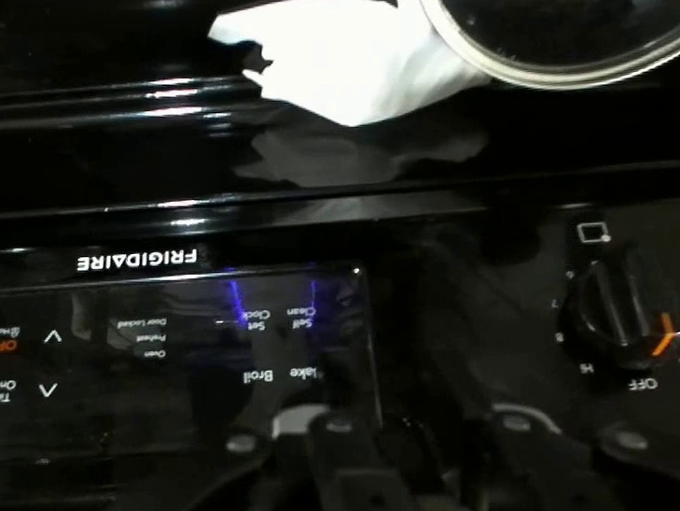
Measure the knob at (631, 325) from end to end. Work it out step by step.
Physical size ≈ 5.4 cm
Edges: (594, 261), (654, 365)
Size in pixels = sqrt((654 - 594)^2 + (365 - 261)^2) = 120 px
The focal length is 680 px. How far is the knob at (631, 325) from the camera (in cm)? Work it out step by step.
Depth = focal length * physical size / size in pixels = 680 * 5.4 / 120 = 30.6 cm
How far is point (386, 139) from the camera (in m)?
0.455
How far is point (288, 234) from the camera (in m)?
0.362
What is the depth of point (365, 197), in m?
0.391
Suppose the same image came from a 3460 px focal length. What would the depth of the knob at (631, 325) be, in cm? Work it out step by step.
Depth = focal length * physical size / size in pixels = 3460 * 5.4 / 120 = 155.7 cm
